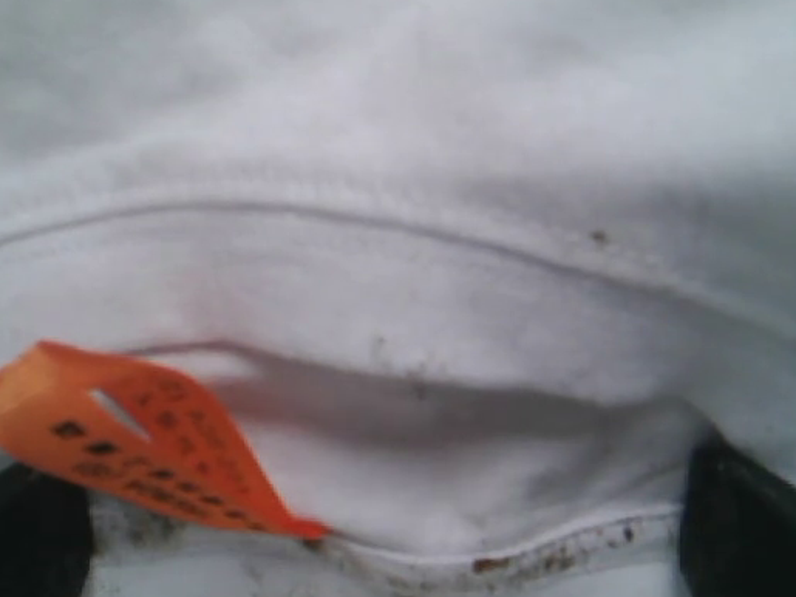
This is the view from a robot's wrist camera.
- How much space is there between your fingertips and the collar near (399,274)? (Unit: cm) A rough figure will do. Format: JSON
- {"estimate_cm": 4}
